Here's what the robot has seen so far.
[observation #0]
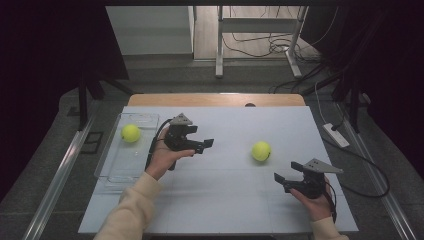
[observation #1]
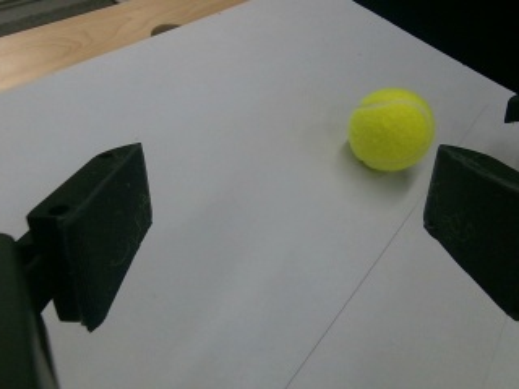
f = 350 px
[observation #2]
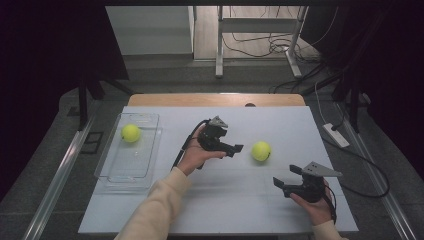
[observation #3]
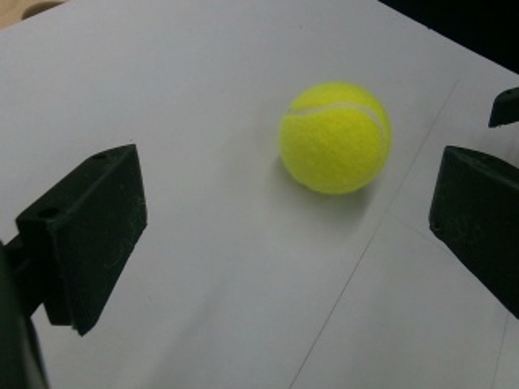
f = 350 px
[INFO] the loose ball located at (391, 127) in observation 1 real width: 64mm
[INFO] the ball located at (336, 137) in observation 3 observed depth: 185mm
